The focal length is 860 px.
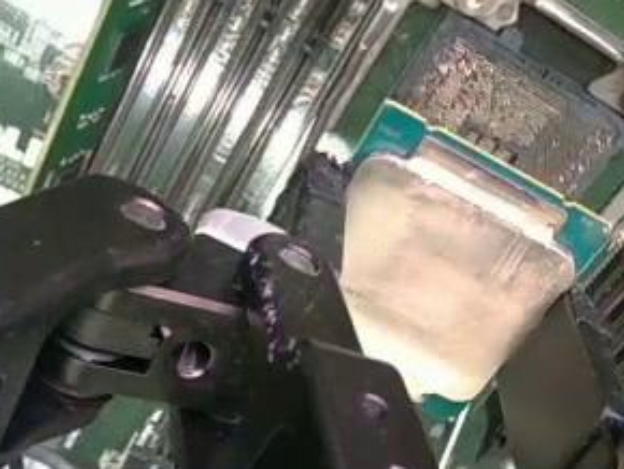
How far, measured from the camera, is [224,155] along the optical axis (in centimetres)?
20.3

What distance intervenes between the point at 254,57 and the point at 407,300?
0.234 feet

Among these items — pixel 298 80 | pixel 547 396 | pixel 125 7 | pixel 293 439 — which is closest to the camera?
pixel 293 439

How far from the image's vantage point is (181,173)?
0.205m

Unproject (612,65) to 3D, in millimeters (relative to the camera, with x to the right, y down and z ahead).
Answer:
(65, -37, 184)

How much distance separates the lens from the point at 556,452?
0.126m

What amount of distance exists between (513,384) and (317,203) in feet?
0.160

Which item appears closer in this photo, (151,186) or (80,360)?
(80,360)

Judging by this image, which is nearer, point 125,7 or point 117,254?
point 117,254

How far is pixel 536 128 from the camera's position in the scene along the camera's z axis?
0.629 ft

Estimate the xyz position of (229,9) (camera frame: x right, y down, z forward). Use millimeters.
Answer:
(-17, -47, 186)

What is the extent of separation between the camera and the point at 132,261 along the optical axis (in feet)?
0.326

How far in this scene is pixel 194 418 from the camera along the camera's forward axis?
0.108 metres

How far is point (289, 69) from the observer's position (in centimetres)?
19.2

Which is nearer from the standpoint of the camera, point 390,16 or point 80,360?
point 80,360

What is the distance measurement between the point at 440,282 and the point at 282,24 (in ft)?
0.237

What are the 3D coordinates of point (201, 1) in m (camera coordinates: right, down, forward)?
(-0.023, -0.048, 0.185)

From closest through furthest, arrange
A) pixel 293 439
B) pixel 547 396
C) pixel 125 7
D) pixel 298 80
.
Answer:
pixel 293 439 → pixel 547 396 → pixel 125 7 → pixel 298 80

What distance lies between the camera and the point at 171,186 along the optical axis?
0.208 m

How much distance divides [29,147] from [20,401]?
123mm

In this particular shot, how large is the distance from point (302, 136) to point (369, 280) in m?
0.061

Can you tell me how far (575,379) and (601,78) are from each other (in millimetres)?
82

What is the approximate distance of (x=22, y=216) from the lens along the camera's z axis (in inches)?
3.80
